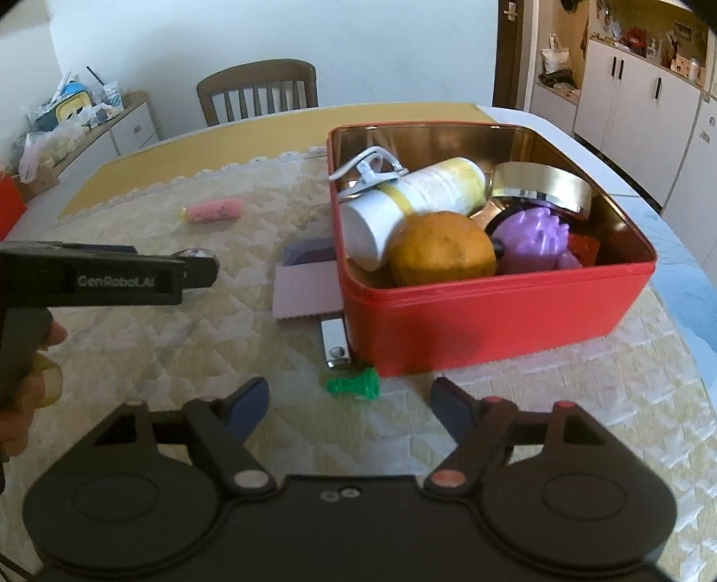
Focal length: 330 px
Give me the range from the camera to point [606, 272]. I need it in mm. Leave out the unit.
126

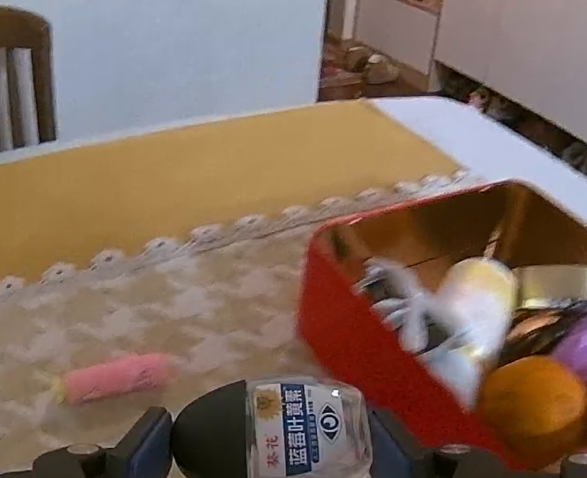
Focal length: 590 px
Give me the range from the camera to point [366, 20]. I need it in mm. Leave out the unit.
3056

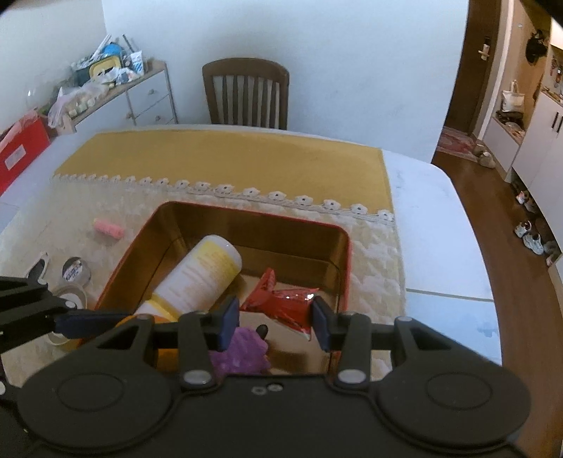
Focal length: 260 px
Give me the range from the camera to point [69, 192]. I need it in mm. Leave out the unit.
372

